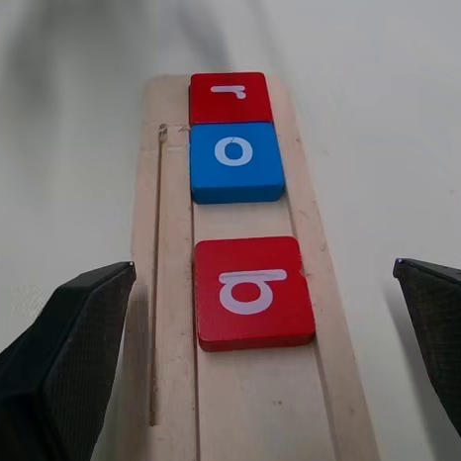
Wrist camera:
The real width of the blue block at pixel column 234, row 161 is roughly 32 mm.
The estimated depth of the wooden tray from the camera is 102 mm.
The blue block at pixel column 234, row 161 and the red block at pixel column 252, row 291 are 49 mm apart.
